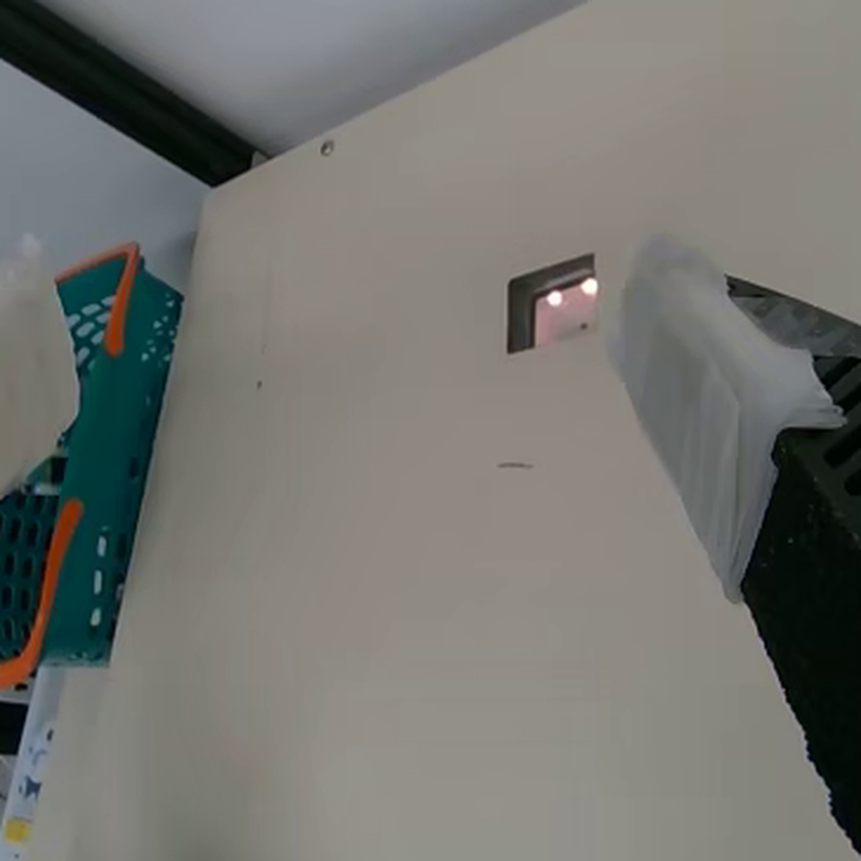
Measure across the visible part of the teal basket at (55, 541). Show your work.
Actual span ≈ 38.4 cm
Edge pixels: (23, 682), (113, 250)
Span in the image = √((113 - 23)² + (682 - 250)²) = 441 px
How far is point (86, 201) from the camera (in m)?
0.99
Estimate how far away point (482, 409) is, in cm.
55.6
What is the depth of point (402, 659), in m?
0.53
